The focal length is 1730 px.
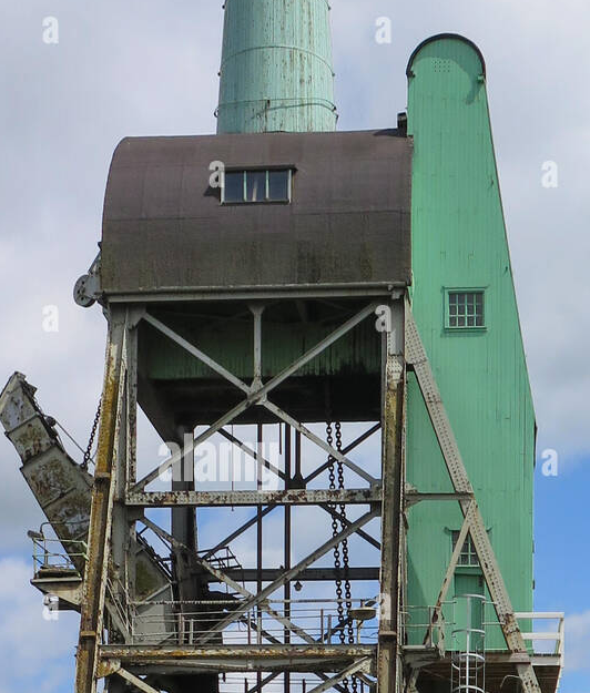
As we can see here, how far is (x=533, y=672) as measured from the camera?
41450 mm

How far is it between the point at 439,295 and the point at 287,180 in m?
6.13

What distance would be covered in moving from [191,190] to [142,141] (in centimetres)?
233

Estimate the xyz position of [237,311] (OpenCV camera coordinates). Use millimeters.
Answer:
(-1371, -845, 41760)

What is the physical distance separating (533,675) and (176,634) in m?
8.58

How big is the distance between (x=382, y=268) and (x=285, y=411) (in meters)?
7.20

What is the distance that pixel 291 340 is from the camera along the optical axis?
1691 inches

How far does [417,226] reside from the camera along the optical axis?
149ft

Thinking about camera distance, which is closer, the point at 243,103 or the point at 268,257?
the point at 268,257

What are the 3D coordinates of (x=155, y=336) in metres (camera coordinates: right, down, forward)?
(-3.42, -0.25, 42.74)

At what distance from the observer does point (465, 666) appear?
39685 millimetres

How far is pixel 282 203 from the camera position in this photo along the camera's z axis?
4076cm

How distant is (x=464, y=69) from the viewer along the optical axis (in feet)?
152

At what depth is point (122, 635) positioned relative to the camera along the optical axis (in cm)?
3934

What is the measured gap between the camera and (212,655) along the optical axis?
3763 cm

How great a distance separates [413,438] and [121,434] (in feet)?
26.1

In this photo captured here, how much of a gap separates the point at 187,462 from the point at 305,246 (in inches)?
307

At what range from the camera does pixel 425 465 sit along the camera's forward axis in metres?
43.8

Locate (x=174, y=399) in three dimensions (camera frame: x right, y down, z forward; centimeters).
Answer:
(-318, 140, 4580)

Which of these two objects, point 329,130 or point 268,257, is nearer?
point 268,257
